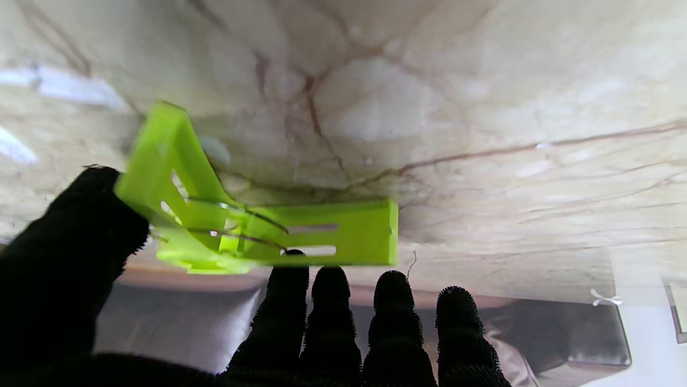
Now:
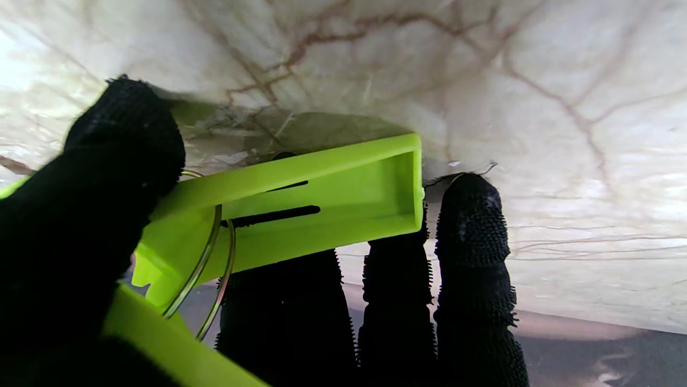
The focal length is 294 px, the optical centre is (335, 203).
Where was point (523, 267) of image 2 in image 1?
[413, 266]
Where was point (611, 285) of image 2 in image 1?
[463, 273]
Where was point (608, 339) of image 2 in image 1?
[492, 305]
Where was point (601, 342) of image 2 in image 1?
[488, 307]
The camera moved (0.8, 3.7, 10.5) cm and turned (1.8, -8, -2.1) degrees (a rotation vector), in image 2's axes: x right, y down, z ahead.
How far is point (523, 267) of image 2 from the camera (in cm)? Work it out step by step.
Match in image 1: (413, 266)
Lens distortion: small
Without the rotation = (413, 266) rotated by (-1.8, 8, 2.1) degrees = (457, 283)
Shift in x = 457 − 523 = -66 px
Pixels from centre = 457 − 335 = 122 px
Depth = (focal length × move right − pixels from centre × move ahead) / shift = (294 × 0.8 − 122 × 10.5) / (-66) = (235.2 − 1281) / (-66) = -1045.8 / (-66) = 15.8 cm
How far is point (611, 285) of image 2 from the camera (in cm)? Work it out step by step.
Match in image 1: (463, 273)
Lens distortion: small
Without the rotation = (463, 273) rotated by (-1.8, 8, 2.1) degrees = (514, 294)
Shift in x = 514 − 611 = -97 px
Pixels from centre = 514 − 335 = 179 px
Depth = (focal length × move right − pixels from centre × move ahead) / shift = (294 × 0.8 − 179 × 10.5) / (-97) = (235.2 − 1879.5) / (-97) = -1644.3 / (-97) = 17.0 cm
